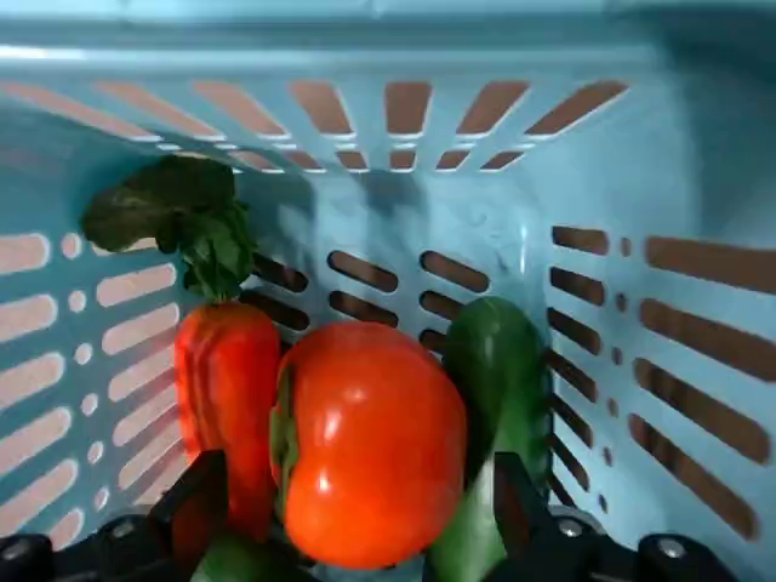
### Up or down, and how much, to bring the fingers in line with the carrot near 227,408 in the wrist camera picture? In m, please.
Up 0.008 meters.

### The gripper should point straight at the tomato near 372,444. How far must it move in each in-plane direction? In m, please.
Right 0.003 meters, up 0.008 meters.

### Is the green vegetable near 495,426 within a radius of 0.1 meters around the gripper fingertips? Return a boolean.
True

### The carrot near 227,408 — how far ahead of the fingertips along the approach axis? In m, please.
0.024 meters.

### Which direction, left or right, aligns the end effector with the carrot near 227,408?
Left.

